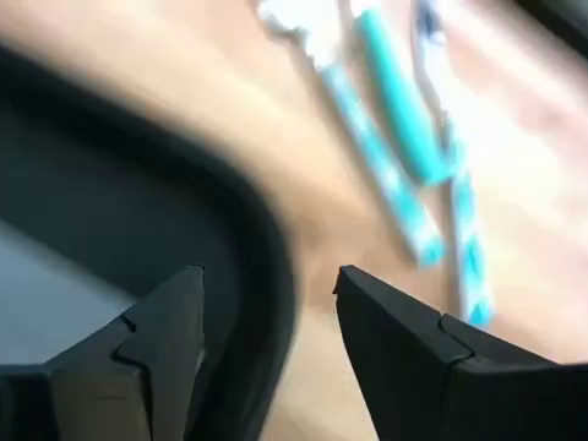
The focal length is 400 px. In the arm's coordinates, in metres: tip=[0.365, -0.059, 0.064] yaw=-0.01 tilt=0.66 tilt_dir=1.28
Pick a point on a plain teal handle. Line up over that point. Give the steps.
Plain teal handle: pixel (410, 123)
Going straight down, the gripper lands at: (228, 304)
Offset right in the image: about 0.107 m
Offset up in the image: about 0.105 m
Image right, in the arm's axes = (cos(yaw), sin(yaw)) = (cos(-0.01), sin(-0.01)) = (1.000, -0.010)
Image up, in the arm's axes = (-sin(yaw), cos(yaw)) = (0.010, 1.000)
Move = offset right * image right + offset up * image up = 0.107 * (1.000, -0.010) + 0.105 * (0.010, 1.000) = (0.108, 0.104) m
New position = tip + move = (0.365, -0.059) + (0.108, 0.104) = (0.473, 0.045) m
Distance to move = sqrt(0.108^2 + 0.104^2) = 0.150 m
Lined up before the move (within 0.02 m)? 0.150 >= 0.02, so no
